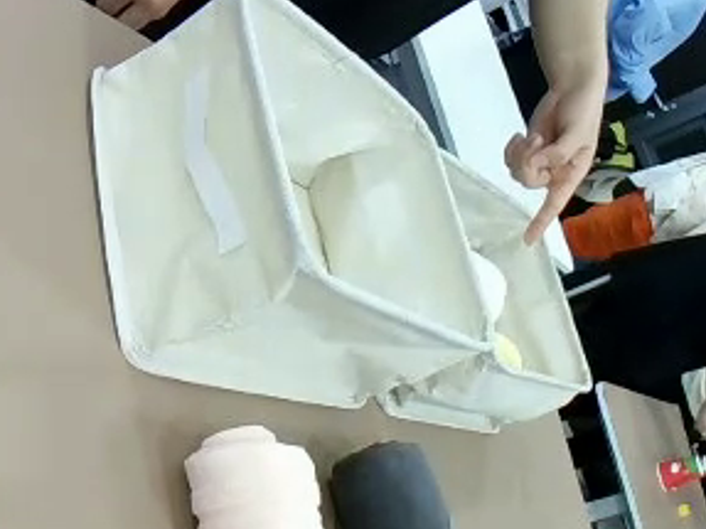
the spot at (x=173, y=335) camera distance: 0.51 m
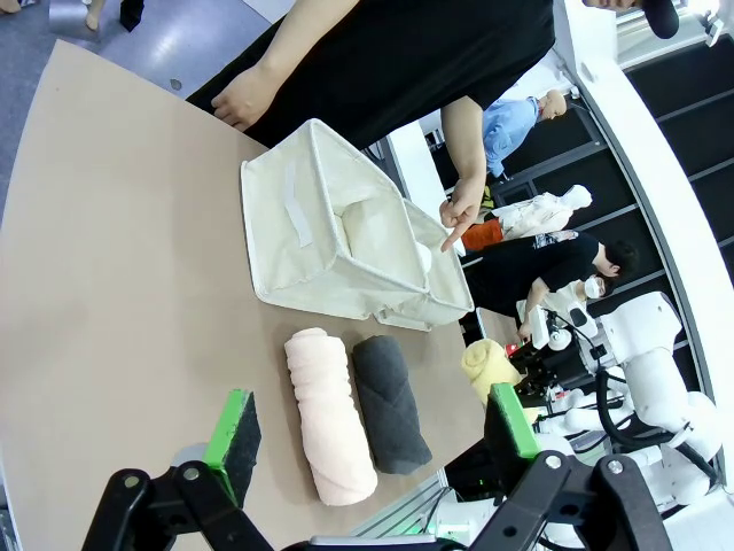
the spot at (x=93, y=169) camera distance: 0.35 m
